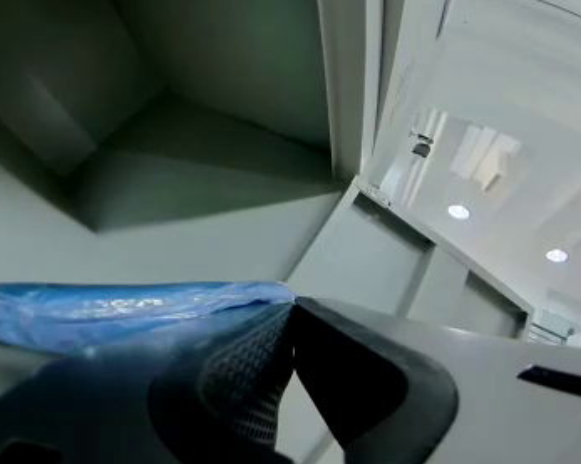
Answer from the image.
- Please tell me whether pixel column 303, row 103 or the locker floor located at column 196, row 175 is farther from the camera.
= locker floor located at column 196, row 175
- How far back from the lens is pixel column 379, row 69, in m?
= 0.150
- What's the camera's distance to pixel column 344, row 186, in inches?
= 9.5
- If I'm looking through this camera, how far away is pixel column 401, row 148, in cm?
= 31.4
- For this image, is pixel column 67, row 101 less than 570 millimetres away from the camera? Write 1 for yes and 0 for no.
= 1
